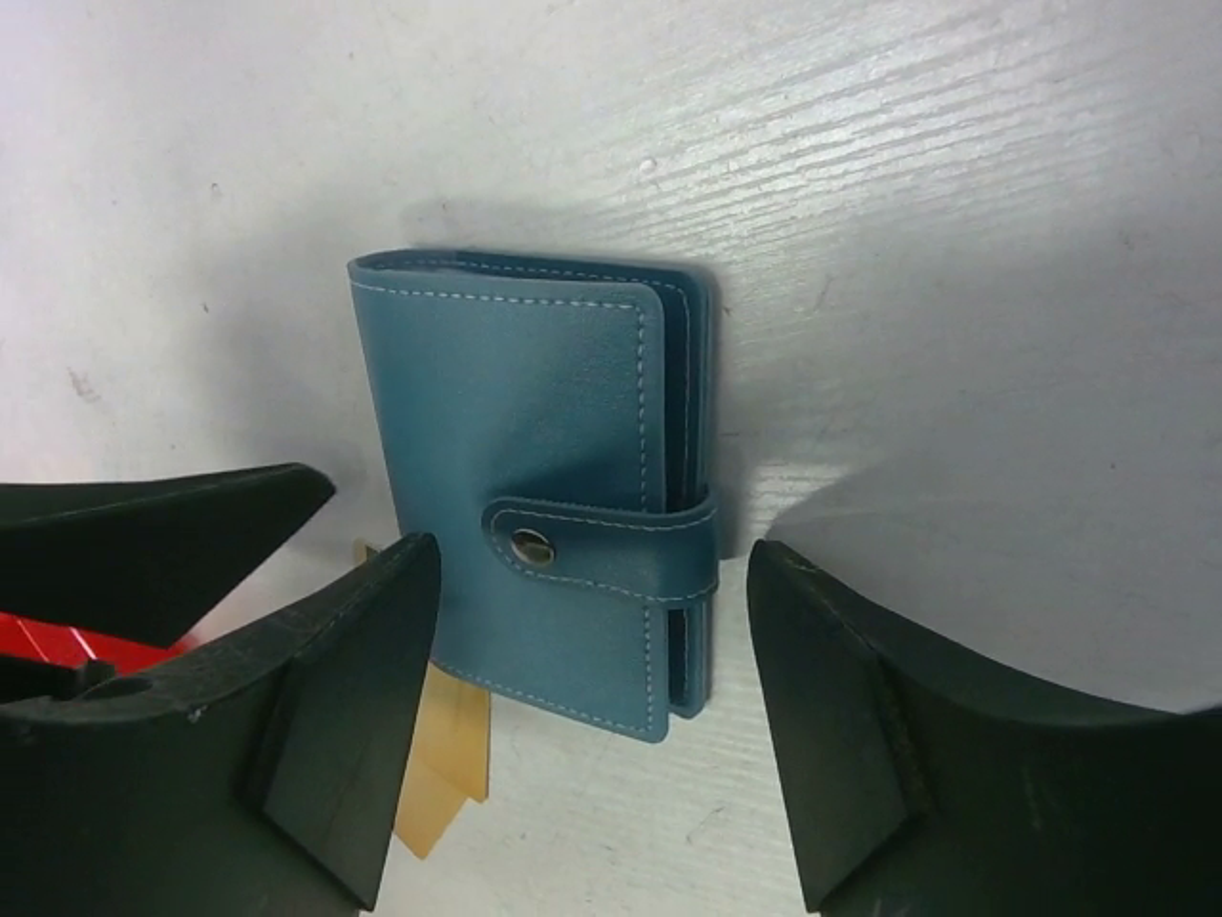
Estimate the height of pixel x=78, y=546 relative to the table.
About 61 millimetres
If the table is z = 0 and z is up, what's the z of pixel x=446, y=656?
About 20 millimetres
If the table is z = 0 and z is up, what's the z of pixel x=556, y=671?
About 18 millimetres
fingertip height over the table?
About 19 millimetres
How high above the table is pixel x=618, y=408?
About 17 millimetres
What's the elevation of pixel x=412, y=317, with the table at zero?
About 20 millimetres
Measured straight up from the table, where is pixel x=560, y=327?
About 17 millimetres
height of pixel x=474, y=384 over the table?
About 19 millimetres
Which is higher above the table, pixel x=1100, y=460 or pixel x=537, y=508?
Pixel x=537, y=508
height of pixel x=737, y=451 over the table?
About 0 millimetres
